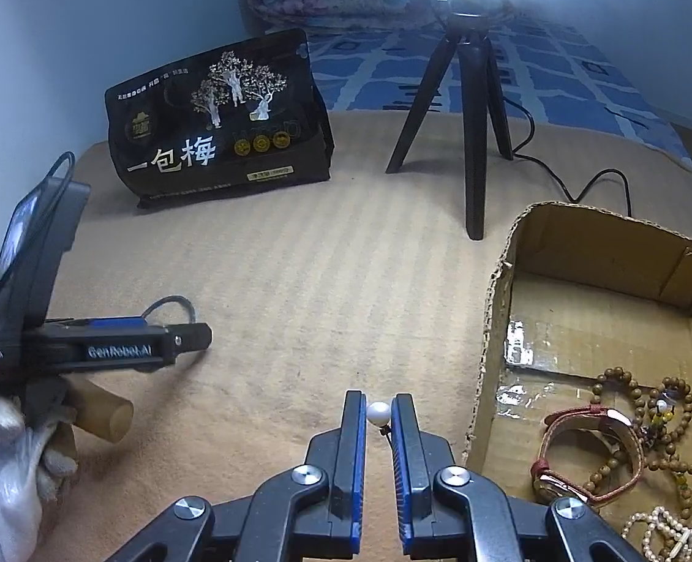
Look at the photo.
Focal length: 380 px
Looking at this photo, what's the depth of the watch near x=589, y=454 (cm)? 16.2 centimeters.
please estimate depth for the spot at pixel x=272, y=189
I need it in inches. 14.9 inches.
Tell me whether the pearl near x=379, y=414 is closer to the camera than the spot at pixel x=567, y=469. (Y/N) Y.
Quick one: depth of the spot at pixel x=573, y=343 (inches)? 8.0 inches.
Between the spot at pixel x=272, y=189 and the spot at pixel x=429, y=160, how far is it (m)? 0.165 meters.
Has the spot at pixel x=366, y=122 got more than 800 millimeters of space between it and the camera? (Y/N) N.
